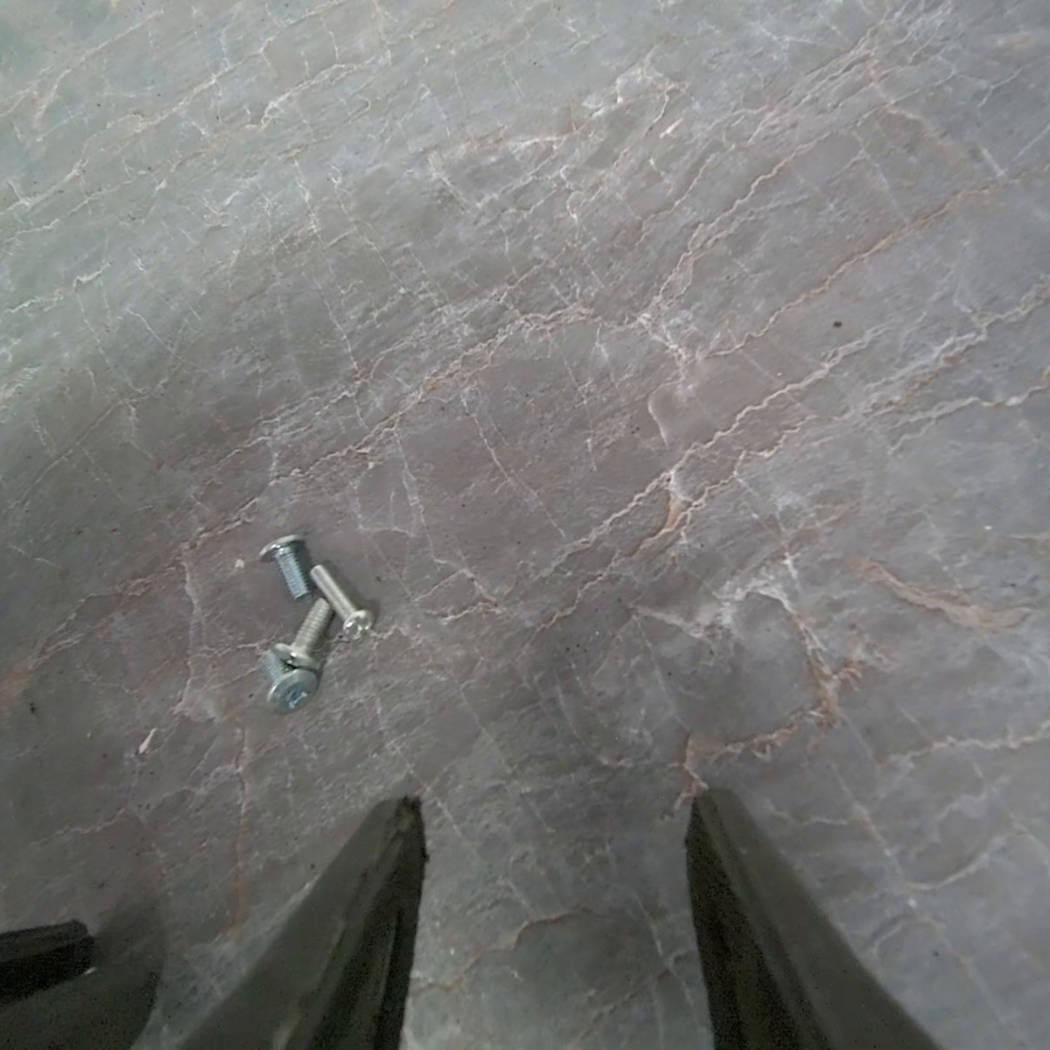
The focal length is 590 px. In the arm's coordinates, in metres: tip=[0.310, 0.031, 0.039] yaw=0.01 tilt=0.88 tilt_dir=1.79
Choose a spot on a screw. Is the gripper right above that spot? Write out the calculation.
Screw: at (330, 584)
Spot straight below the gripper: (592, 827)
Offset right in the picture: about -0.068 m
Offset up in the picture: about 0.052 m
Picture right, in the arm's axes = (cos(yaw), sin(yaw)) = (cos(0.01), sin(0.01)) = (1.000, 0.010)
Picture up, in the arm's axes = (-sin(yaw), cos(yaw)) = (-0.010, 1.000)
Move = offset right * picture right + offset up * picture up = -0.068 * (1.000, 0.010) + 0.052 * (-0.010, 1.000) = (-0.069, 0.051) m
Goal = tip + move = (0.310, 0.031) + (-0.069, 0.051) = (0.241, 0.082) m
Length of the move = sqrt((-0.069)^2 + 0.051^2) = 0.086 m
Lined up (within 0.02 m)? 0.086 >= 0.02, so no
